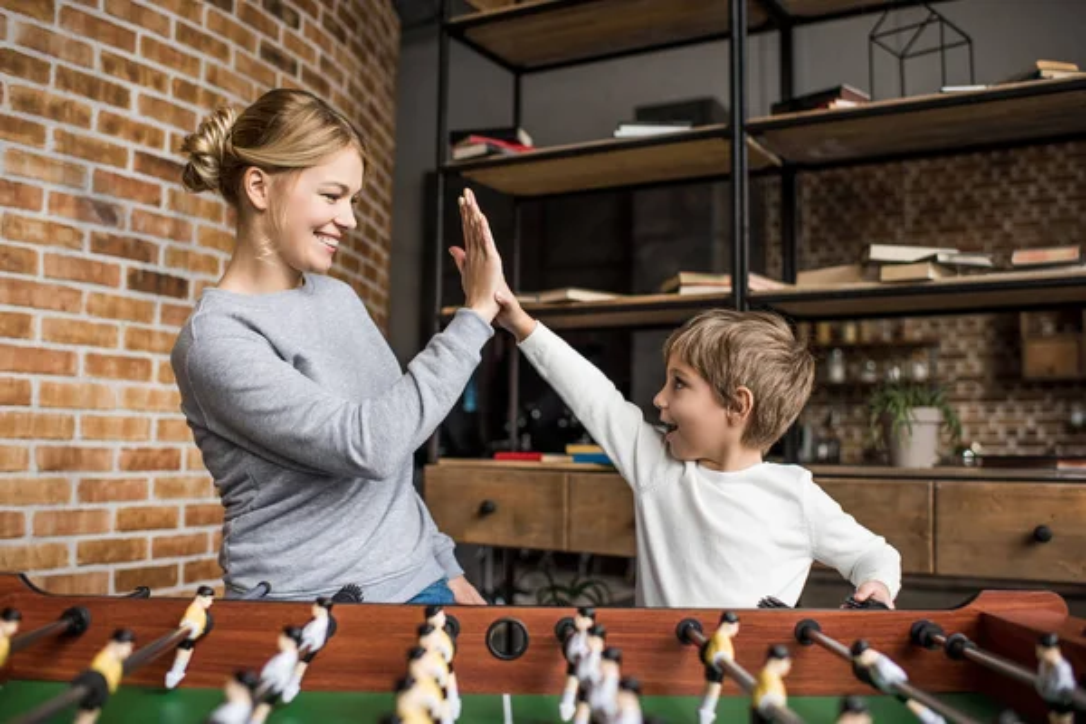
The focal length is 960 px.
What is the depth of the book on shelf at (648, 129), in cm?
253.3
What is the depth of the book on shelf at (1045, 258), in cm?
214.5
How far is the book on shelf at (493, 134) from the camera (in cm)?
279.9
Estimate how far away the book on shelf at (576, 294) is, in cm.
257.0
